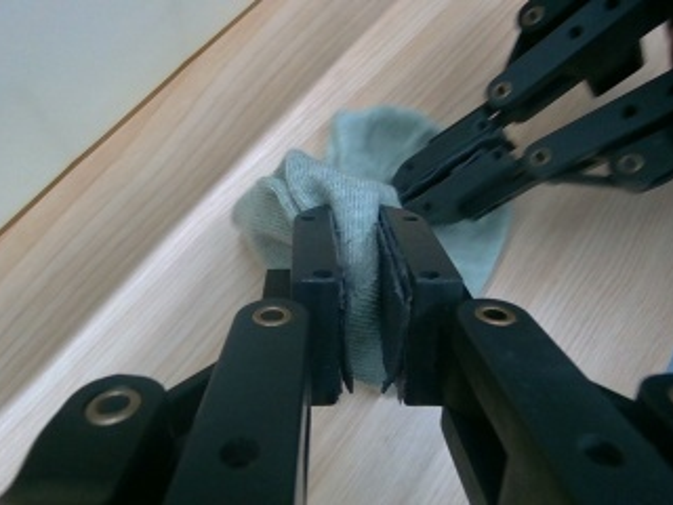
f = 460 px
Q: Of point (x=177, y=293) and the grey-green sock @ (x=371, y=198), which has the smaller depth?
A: grey-green sock @ (x=371, y=198)
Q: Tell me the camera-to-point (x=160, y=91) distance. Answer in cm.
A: 17.6
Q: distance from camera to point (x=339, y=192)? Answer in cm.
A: 12.3
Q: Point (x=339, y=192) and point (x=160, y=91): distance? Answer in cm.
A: 9.9
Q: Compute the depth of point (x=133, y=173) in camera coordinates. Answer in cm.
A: 16.4
